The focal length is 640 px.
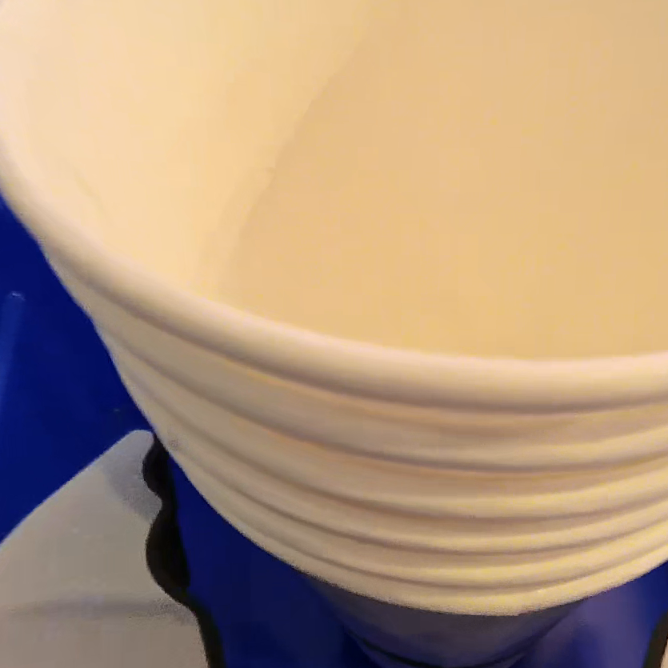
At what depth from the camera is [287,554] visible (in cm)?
7.2

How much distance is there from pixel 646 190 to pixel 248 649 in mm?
149

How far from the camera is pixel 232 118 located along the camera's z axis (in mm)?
101

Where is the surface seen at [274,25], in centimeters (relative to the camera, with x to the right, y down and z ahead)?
(-0.7, -4.0, 10.1)

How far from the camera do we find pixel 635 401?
0.041 meters

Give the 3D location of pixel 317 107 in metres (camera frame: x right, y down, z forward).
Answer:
(-0.001, -0.033, 0.109)

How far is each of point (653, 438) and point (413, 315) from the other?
0.077m

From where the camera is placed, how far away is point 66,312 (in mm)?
196

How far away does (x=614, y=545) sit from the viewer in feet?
0.198

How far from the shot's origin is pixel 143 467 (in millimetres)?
112

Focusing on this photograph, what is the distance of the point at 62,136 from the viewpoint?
0.073m

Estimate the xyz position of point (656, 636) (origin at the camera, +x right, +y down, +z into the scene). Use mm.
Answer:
(39, 37, 68)

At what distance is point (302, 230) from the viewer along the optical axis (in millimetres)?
113

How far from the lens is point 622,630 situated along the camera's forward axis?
0.521 ft
